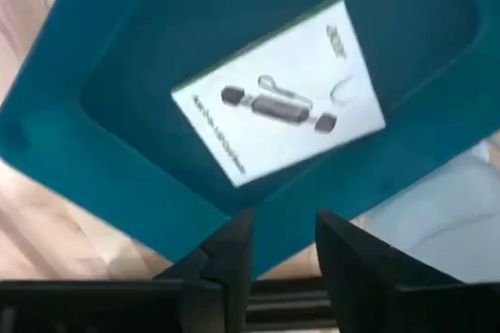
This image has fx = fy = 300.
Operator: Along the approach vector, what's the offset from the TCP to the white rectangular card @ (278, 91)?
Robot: 9.5 cm
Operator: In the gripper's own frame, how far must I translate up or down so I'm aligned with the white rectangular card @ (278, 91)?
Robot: up 3.6 cm
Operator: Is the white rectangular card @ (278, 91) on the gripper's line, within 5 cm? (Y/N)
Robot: Y
